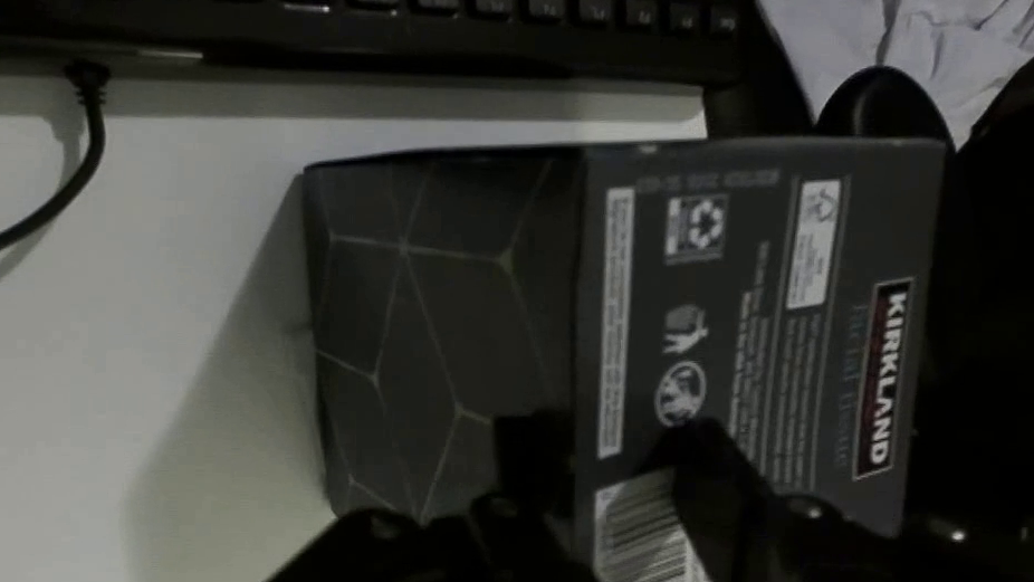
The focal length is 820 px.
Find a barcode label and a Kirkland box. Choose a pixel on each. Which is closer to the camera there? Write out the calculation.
Barcode label: at (647, 561), depth ≈ 16.5 cm
Kirkland box: at (576, 296), depth ≈ 14.1 cm
Compare the depths: 14.1 < 16.5
Closer: Kirkland box
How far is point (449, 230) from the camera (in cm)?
17.3
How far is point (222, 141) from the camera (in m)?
0.234
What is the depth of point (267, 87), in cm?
23.7
